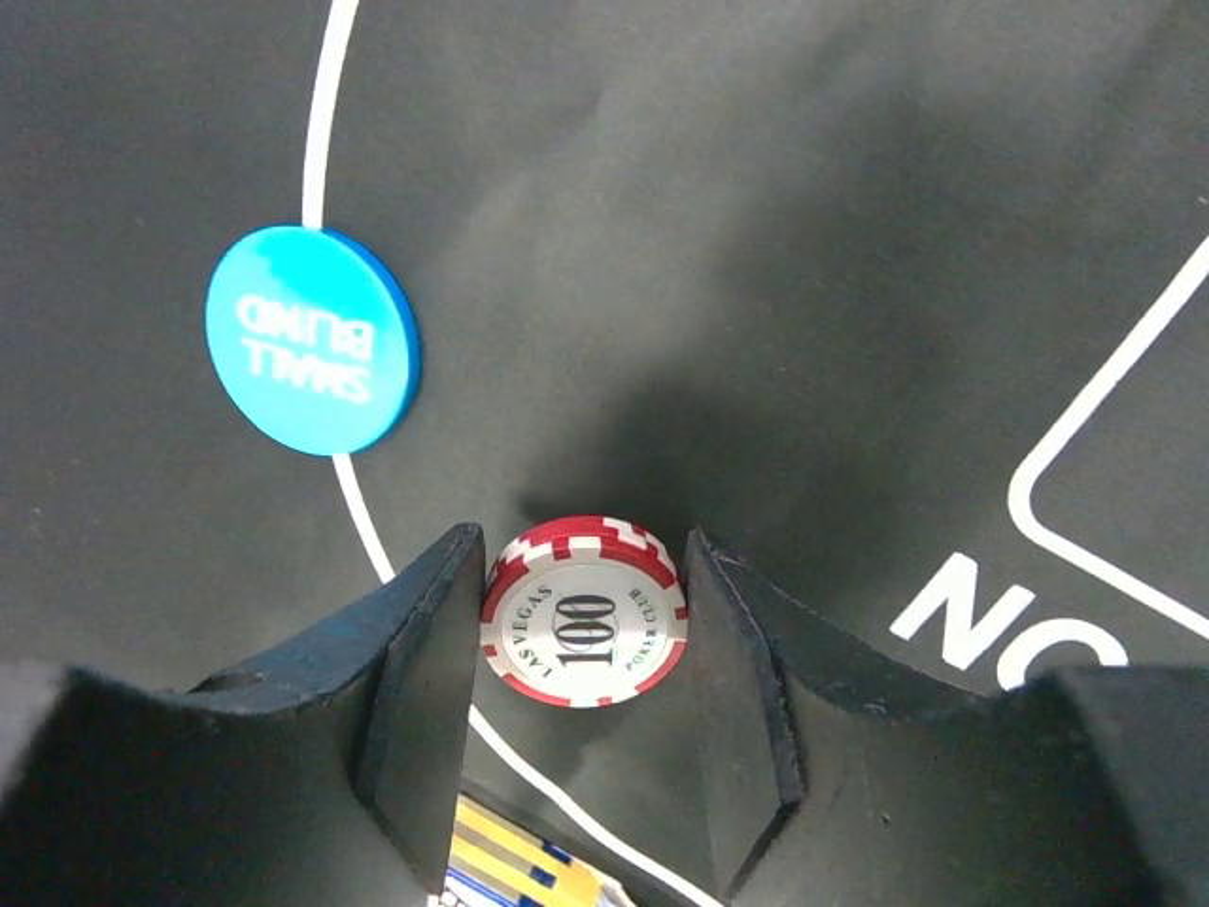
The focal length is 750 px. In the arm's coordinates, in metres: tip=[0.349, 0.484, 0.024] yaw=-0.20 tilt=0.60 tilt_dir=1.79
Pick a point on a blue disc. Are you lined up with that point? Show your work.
Blue disc: pixel (312, 339)
Going straight down, the gripper lands at: (585, 544)
Error right in the picture: about -0.063 m
Error up in the picture: about 0.037 m
Picture right, in the arm's axes = (cos(yaw), sin(yaw)) = (cos(-0.20), sin(-0.20)) = (0.980, -0.199)
Picture up, in the arm's axes = (-sin(yaw), cos(yaw)) = (0.199, 0.980)
Move = error right * picture right + error up * picture up = -0.063 * (0.980, -0.199) + 0.037 * (0.199, 0.980) = (-0.054, 0.049) m
Target = tip + move = (0.349, 0.484) + (-0.054, 0.049) = (0.295, 0.533) m
Length of the move = sqrt((-0.054)^2 + 0.049^2) = 0.073 m
Lined up (within 0.02 m)? 0.073 >= 0.02, so no
